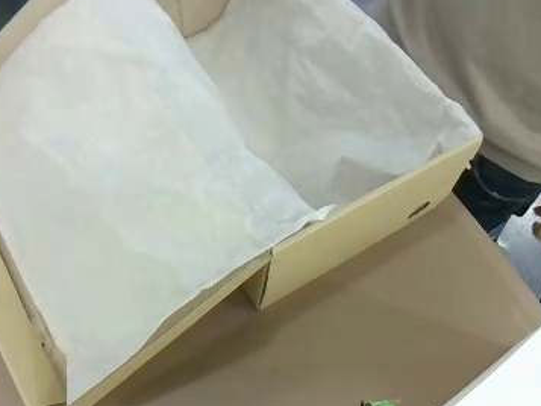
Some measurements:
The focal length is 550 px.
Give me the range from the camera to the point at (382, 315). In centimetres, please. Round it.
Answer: Its depth is about 45 centimeters.
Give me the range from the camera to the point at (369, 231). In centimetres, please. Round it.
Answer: Its depth is about 44 centimeters.
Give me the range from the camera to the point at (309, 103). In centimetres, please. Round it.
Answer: Its depth is about 50 centimeters.
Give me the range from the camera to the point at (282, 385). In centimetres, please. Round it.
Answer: Its depth is about 42 centimeters.
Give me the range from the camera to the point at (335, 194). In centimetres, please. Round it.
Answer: Its depth is about 48 centimeters.
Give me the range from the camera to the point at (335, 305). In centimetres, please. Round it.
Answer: Its depth is about 45 centimeters.
